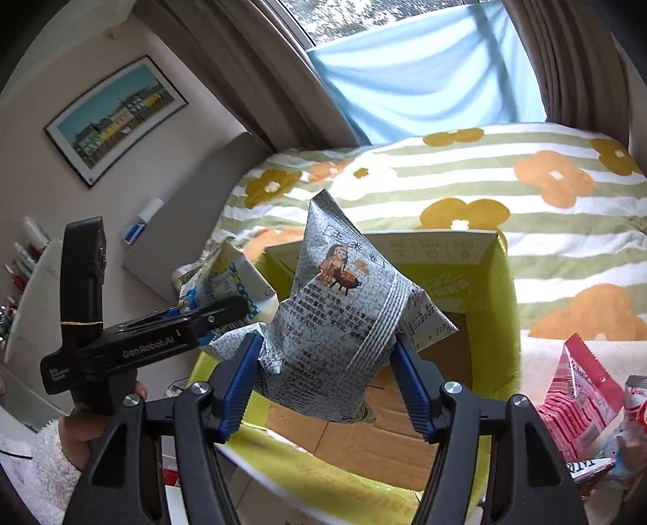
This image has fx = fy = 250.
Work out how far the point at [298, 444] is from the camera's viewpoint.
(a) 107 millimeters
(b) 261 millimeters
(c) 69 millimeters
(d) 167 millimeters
b
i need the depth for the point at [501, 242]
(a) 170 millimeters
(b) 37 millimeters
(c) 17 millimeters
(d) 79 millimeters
a
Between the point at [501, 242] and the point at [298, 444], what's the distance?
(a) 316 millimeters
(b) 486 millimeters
a
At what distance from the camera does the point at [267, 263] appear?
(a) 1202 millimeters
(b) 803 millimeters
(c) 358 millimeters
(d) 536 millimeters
c
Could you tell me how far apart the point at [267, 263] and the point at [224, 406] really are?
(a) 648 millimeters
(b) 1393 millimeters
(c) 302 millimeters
c
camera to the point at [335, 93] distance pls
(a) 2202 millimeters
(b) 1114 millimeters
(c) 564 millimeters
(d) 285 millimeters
b
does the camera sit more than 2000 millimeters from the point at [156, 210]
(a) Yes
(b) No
b
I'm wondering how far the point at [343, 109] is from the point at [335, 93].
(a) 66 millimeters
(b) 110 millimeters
b
